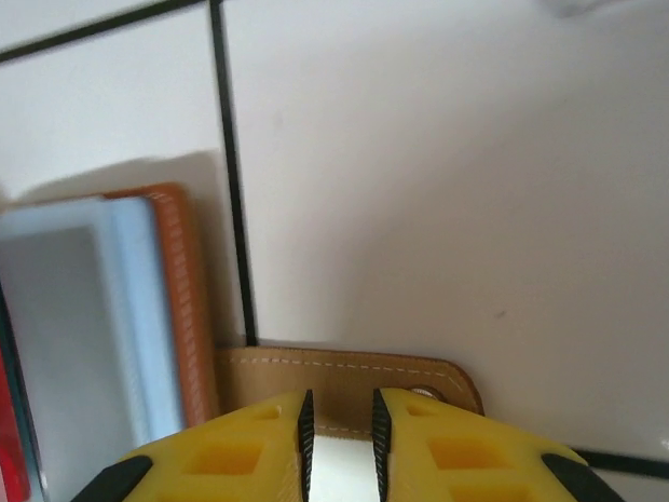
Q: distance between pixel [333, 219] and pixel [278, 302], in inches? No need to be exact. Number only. 1
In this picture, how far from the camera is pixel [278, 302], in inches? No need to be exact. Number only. 4
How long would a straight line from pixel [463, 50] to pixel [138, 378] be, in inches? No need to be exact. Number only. 4
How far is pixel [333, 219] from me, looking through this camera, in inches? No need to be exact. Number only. 4
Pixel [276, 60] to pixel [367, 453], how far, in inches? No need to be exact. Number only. 4
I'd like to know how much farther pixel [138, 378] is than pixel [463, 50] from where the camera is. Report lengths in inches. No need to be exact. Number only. 1
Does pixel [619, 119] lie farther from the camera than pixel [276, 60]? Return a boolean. False
